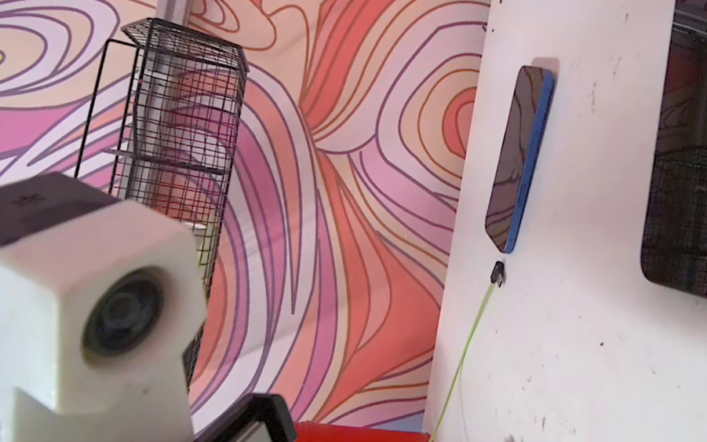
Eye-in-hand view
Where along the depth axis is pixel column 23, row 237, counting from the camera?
Around 0.12 meters
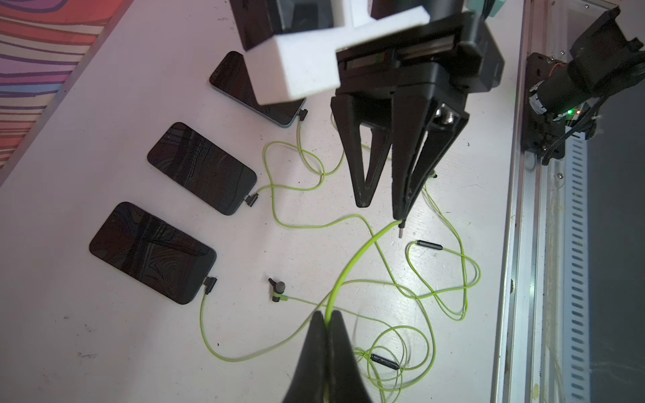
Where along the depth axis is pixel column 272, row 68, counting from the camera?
Around 0.09 meters
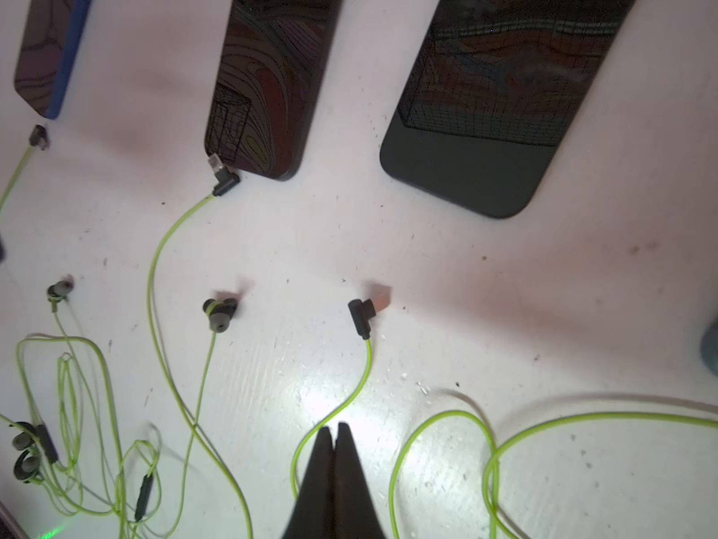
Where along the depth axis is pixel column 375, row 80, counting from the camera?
Around 0.16 meters
